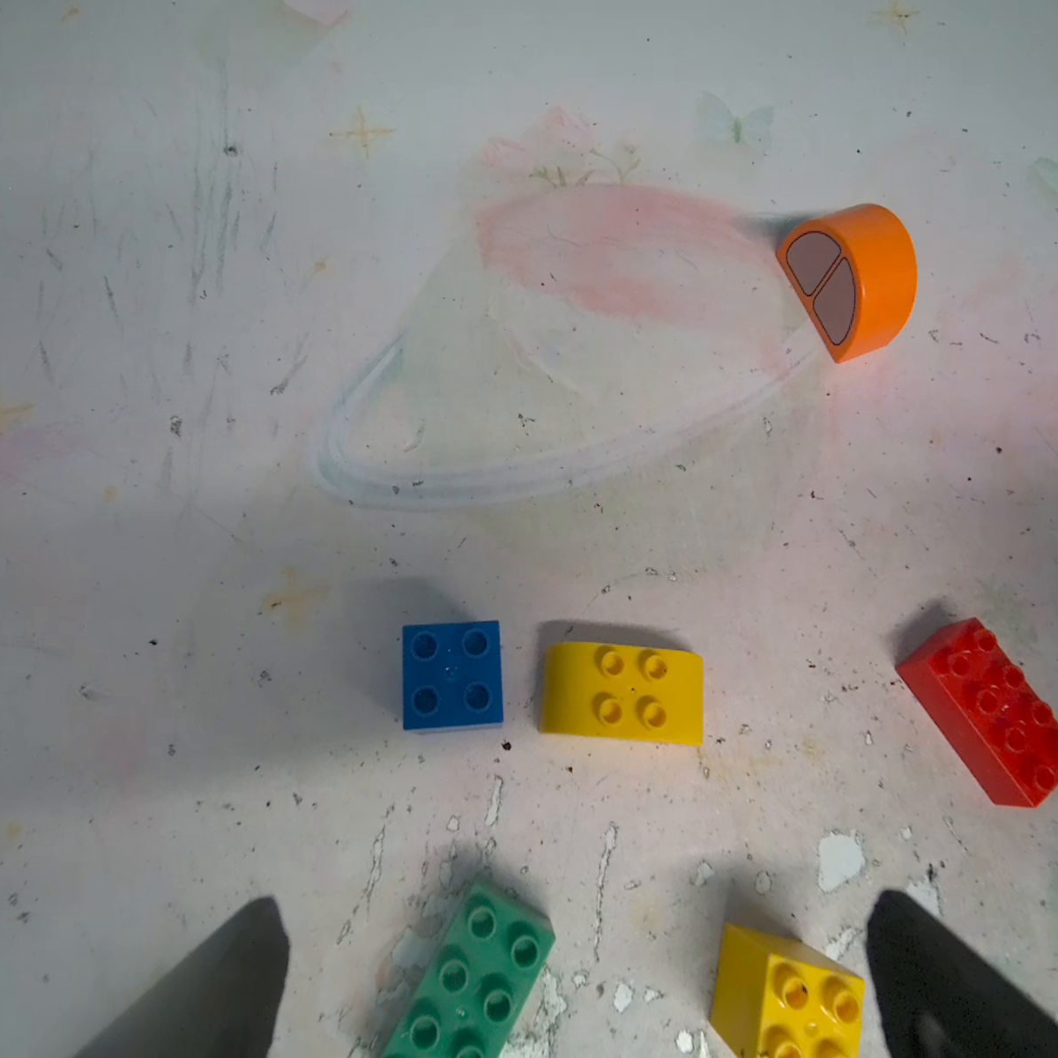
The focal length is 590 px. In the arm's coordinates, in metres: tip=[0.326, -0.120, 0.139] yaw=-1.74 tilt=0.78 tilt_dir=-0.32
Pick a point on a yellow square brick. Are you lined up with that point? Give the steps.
Yellow square brick: at (615, 692)
Where the gripper would land if it went straight down: (526, 823)
Offset right in the image ≈ 0.030 m
Offset up in the image ≈ 0.043 m
Image right, in the arm's axes = (cos(yaw), sin(yaw)) = (cos(-1.74), sin(-1.74)) = (-0.168, -0.986)
Image up, in the arm's axes = (-sin(yaw), cos(yaw)) = (0.986, -0.168)
Move = offset right × image right + offset up × image up = 0.030 × (-0.168, -0.986) + 0.043 × (0.986, -0.168) = (0.037, -0.037) m
Goal = tip + move = (0.326, -0.120) + (0.037, -0.037) = (0.363, -0.157) m
Length of the move = √(0.037² + (-0.037)²) = 0.052 m
Lined up (within 0.02 m)? 0.052 ≥ 0.02, so no
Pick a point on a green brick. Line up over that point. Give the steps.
Green brick: at (492, 953)
Where the gripper would land if it went straight down: (526, 823)
Offset right in the image ≈ -0.011 m
Offset up in the image ≈ -0.034 m
Image right, in the arm's axes = (cos(yaw), sin(yaw)) = (cos(-1.74), sin(-1.74)) = (-0.168, -0.986)
Image up, in the arm's axes = (-sin(yaw), cos(yaw)) = (0.986, -0.168)
Move = offset right × image right + offset up × image up = -0.011 × (-0.168, -0.986) + (-0.034) × (0.986, -0.168) = (-0.032, 0.017) m
Goal = tip + move = (0.326, -0.120) + (-0.032, 0.017) = (0.294, -0.103) m
Length of the move = √((-0.032)² + 0.017²) = 0.036 m
Lined up before the move (within 0.02 m)? 0.036 ≥ 0.02, so no
